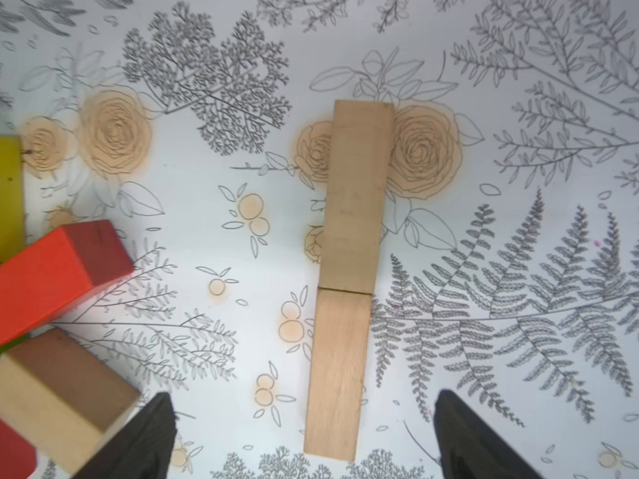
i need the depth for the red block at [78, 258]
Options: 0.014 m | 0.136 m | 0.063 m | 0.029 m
0.136 m
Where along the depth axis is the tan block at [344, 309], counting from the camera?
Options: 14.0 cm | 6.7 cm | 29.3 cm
14.0 cm
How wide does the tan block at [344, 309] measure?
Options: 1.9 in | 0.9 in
0.9 in
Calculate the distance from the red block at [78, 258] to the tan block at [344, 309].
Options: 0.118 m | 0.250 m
0.118 m
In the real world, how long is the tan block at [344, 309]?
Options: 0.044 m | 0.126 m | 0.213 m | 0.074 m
0.074 m
